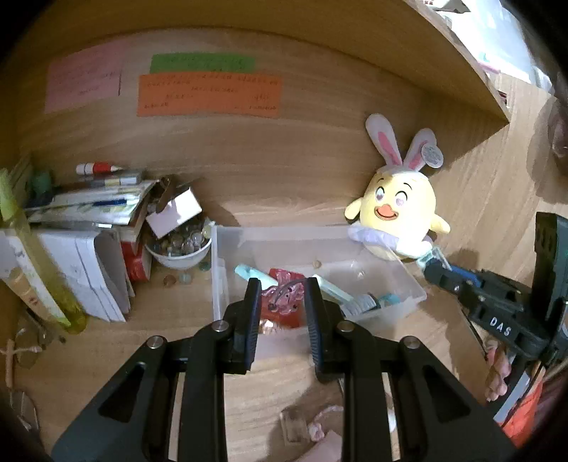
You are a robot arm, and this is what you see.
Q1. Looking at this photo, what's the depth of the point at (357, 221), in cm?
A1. approximately 44.9cm

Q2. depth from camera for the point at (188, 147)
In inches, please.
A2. approximately 11.1in

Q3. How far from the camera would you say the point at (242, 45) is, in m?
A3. approximately 0.217m

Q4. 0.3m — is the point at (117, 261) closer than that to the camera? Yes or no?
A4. yes

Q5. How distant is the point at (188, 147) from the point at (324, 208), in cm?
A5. approximately 28.7cm

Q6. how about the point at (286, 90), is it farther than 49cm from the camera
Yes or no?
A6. no

